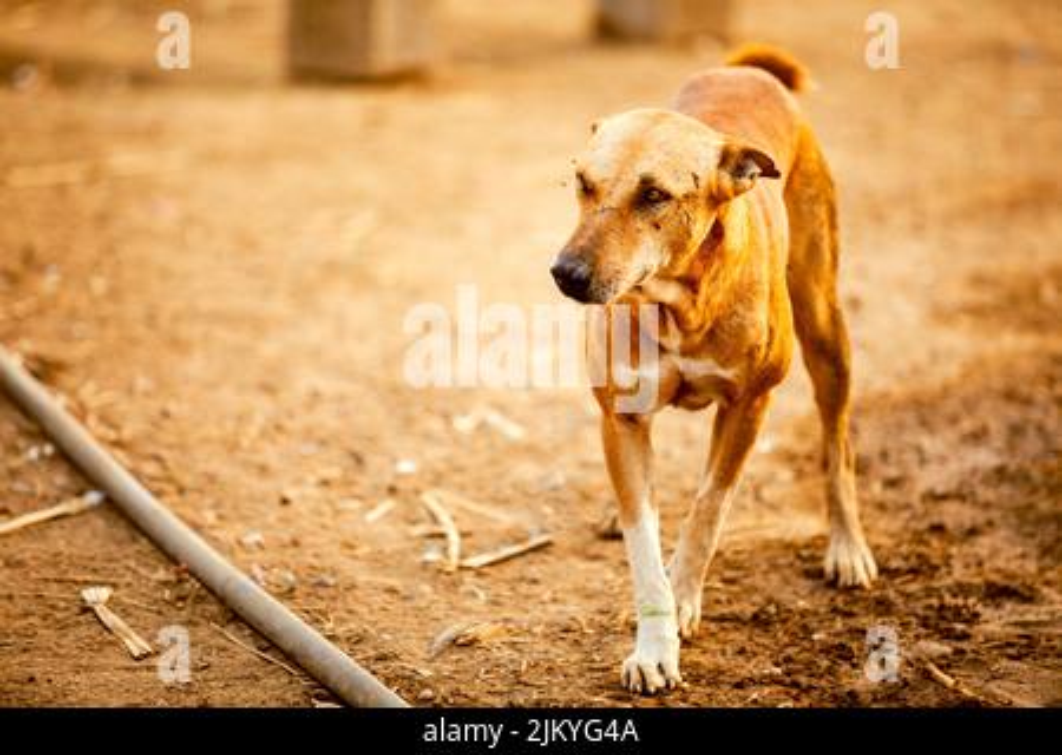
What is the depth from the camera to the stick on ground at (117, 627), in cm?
435.9
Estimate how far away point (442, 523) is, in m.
5.18
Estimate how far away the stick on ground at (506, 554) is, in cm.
498.0
